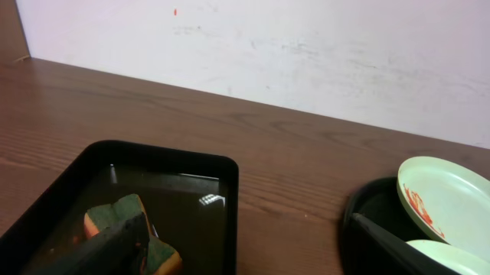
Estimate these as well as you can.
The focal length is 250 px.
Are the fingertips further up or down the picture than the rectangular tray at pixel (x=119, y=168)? down
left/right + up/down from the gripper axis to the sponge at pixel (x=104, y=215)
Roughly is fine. left: 5 inches, down: 4 inches
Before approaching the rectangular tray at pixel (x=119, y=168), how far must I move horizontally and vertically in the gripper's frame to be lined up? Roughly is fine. left: 7 inches, down: 4 inches
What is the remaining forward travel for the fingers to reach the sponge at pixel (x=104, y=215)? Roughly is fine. 4 inches
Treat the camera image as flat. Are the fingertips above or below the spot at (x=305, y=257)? above
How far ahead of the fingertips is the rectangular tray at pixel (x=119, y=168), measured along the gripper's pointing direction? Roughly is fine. 8 inches
